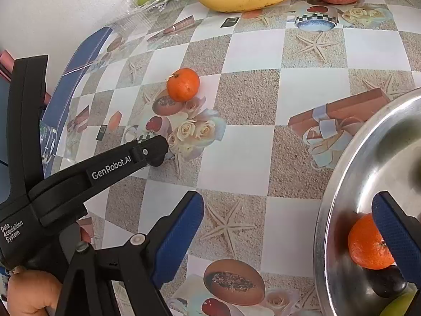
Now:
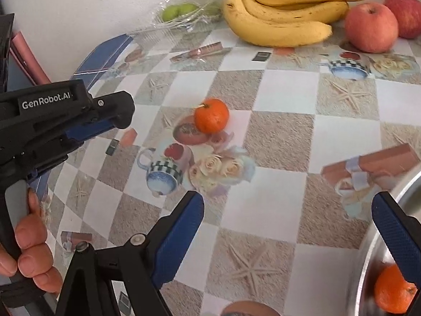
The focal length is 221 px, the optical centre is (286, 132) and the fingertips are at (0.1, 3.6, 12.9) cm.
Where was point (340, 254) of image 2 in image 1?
[312, 206]
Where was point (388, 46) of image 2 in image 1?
out of view
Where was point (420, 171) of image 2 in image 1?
[390, 113]
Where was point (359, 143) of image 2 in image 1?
[327, 91]
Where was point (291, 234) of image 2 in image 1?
[262, 188]
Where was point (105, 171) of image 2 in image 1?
[97, 155]
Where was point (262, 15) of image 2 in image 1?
out of view
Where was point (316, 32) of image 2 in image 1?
out of view
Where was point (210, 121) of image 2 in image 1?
[181, 90]
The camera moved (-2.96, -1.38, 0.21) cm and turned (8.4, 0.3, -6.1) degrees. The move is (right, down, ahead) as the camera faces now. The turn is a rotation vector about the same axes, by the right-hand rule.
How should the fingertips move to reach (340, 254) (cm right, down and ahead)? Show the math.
Same point in image 1: (312, 206)
Lens distortion: too large to triangulate
Depth ≈ 14.5 cm
Right of the camera ≈ 4.1 cm
Down from the camera ≈ 9.2 cm
From the fingertips = (right, down, depth) - fingertips = (4.1, 9.2, 14.5) - (0.1, 3.6, 12.9) = (4.0, 5.6, 1.6) cm
Between the fingers? no
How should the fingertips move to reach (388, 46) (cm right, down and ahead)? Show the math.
Same point in image 1: out of view, so can't triangulate
Depth ≈ 24.3 cm
Right of the camera ≈ 13.0 cm
Down from the camera ≈ -10.9 cm
From the fingertips = (right, down, depth) - fingertips = (13.0, -10.9, 24.3) - (0.1, 3.6, 12.9) = (12.9, -14.5, 11.4) cm
Between the fingers? no
